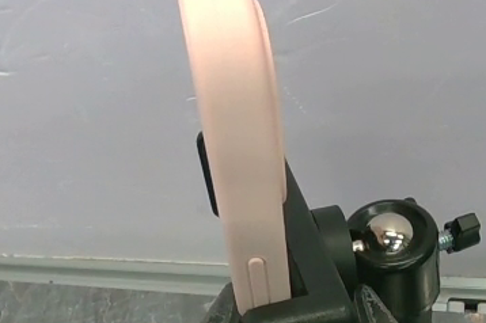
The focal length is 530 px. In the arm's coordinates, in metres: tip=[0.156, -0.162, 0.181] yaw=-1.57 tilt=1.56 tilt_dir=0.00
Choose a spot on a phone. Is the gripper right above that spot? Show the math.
Phone: at (234, 101)
Spot straight below the gripper: (302, 299)
Offset right in the image ≈ 0.010 m, after correcting for the viewing angle (in raw pixels, the point is left of the landing spot)
Offset up in the image ≈ -0.007 m, after correcting for the viewing angle (in raw pixels, the point is above the landing spot)
Image right, in the arm's axes = (cos(yaw), sin(yaw)) = (cos(-1.57), sin(-1.57)) = (0.001, -1.000)
Image up, in the arm's axes = (-sin(yaw), cos(yaw)) = (1.000, 0.001)
Move = offset right * image right + offset up * image up = 0.010 * (0.001, -1.000) + (-0.007) * (1.000, 0.001) = (-0.007, -0.010) m
Target = tip + move = (0.156, -0.162) + (-0.007, -0.010) = (0.149, -0.172) m
Length of the move = sqrt((-0.007)^2 + (-0.010)^2) = 0.012 m
Lined up (within 0.02 m)? 0.012 < 0.02, so yes
